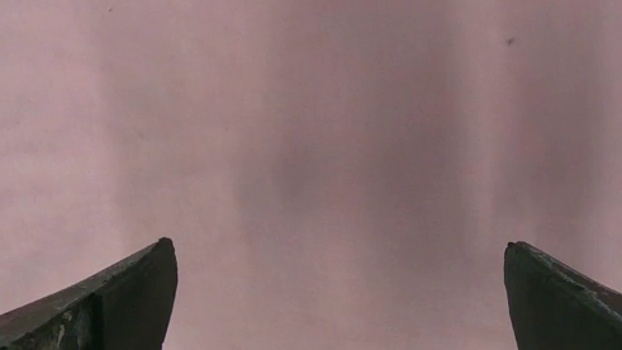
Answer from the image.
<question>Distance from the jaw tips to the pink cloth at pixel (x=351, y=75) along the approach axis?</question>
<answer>50 mm</answer>
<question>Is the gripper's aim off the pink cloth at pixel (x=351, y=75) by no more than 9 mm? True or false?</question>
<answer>false</answer>
